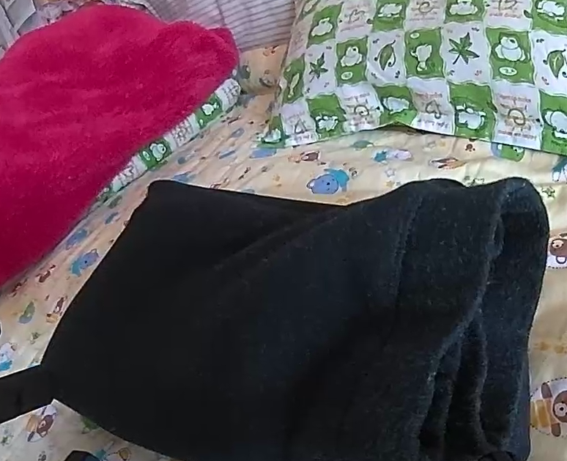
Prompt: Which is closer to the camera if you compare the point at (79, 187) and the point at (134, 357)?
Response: The point at (134, 357).

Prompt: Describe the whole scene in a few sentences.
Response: A folded piece of black fabric lies on a bed covered with a pale yellow sheet printed with cartoon animals. Behind it are a pillow with a green and white checked pattern and a fluffy bright pink item. Striped fabric is partly visible at the back.

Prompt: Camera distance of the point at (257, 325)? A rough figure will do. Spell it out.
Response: Sixteen centimetres.

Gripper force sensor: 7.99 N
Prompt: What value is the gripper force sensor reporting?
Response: 7.99 N

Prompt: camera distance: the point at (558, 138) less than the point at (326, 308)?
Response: No.

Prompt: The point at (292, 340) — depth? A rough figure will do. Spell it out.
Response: Fifteen centimetres.

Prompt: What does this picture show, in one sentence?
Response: It shows dark folded cloth on a bed with a cartoon-print sheet, a green and white patterned pillow and a plush pink item.

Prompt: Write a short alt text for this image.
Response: Black folded fabric on a colourful bed with a patterned pillow.

